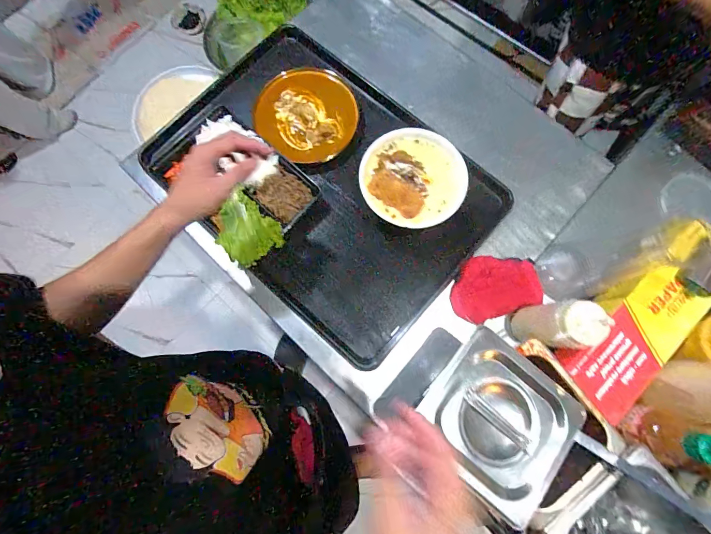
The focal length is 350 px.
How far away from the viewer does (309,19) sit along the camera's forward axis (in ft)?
2.79

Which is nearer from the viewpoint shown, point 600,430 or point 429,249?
point 600,430

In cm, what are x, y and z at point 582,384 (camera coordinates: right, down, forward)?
(31.7, 16.4, 48.1)

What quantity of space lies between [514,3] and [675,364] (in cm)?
164.5

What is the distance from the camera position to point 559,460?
42.1 centimetres

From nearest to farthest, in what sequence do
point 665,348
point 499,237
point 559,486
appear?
point 559,486 → point 665,348 → point 499,237

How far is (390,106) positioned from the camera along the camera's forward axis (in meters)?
0.75

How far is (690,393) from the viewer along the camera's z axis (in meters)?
0.44

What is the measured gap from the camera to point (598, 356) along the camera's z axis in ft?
1.60

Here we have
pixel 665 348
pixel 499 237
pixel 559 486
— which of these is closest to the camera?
pixel 559 486

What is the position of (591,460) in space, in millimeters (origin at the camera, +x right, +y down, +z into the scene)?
(290, 237, 425)

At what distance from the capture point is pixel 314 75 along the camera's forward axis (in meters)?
0.70

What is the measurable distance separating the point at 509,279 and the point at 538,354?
173mm

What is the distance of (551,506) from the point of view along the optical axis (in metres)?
0.41

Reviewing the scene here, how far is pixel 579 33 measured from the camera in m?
0.76

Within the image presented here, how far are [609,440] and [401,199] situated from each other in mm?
435

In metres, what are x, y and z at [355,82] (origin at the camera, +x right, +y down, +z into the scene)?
(0.000, -0.386, 0.725)

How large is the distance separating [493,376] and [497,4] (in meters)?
1.78

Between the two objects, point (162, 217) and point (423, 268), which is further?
point (423, 268)

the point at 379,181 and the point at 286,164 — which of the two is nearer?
the point at 379,181

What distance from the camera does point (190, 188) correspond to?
0.42 meters

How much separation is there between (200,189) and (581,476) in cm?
58.2

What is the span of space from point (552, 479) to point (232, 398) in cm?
38.9
